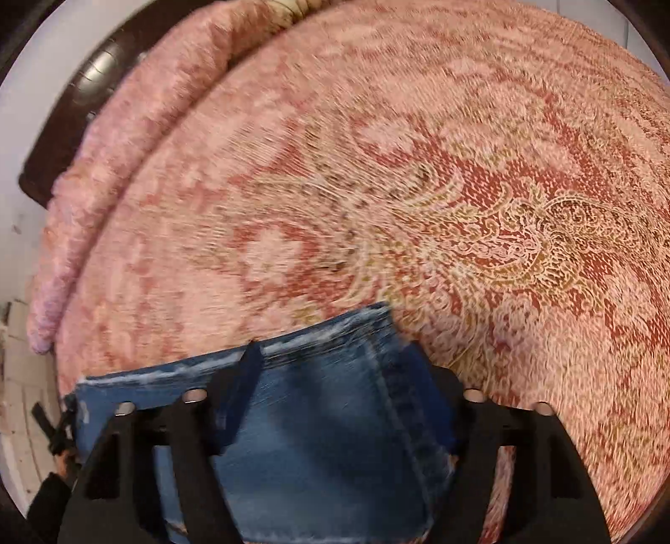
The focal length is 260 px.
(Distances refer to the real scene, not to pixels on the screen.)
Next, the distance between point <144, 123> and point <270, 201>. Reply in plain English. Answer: In the real scene, point <144, 123> and point <270, 201> are separated by 515 millimeters, point to point.
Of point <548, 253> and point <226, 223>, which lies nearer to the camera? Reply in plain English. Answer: Of point <548, 253> and point <226, 223>, the one in front from the camera's view is point <548, 253>.
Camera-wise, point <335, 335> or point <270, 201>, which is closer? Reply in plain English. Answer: When point <335, 335> and point <270, 201> are compared by distance to the camera, the closer is point <335, 335>.
